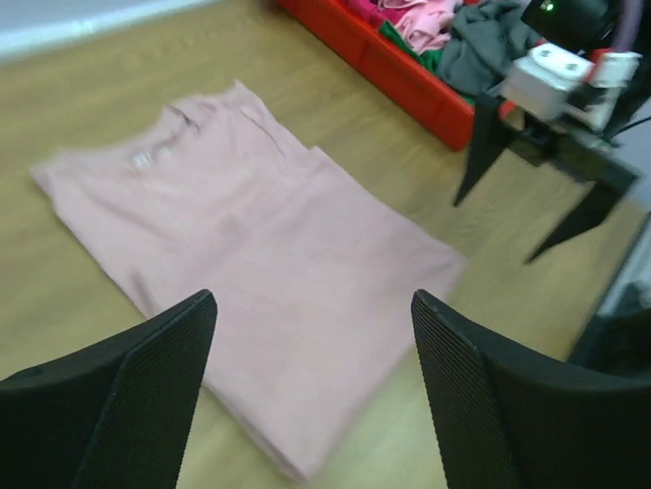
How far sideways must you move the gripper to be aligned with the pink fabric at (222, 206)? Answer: Left 10.9cm.
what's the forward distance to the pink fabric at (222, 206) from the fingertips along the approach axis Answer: 23.2cm.
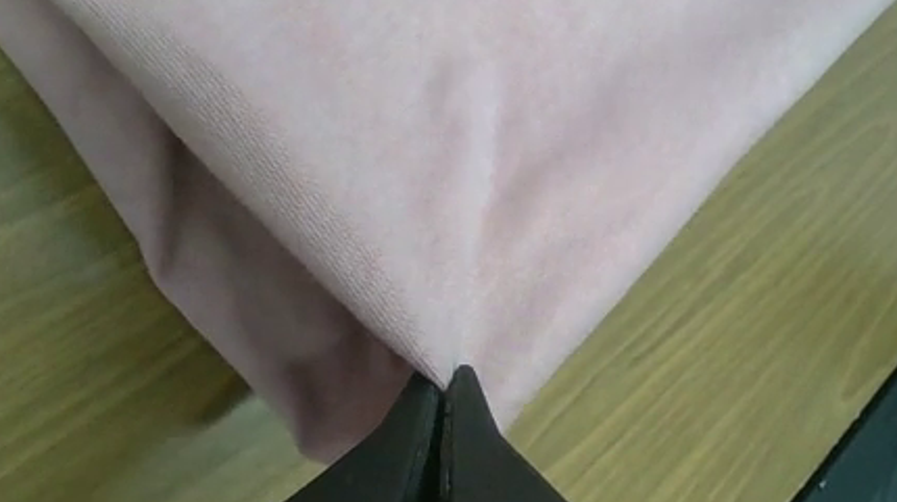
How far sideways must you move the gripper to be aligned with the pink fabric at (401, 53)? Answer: Left 1.1cm.
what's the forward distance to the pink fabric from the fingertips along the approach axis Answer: 7.9cm.
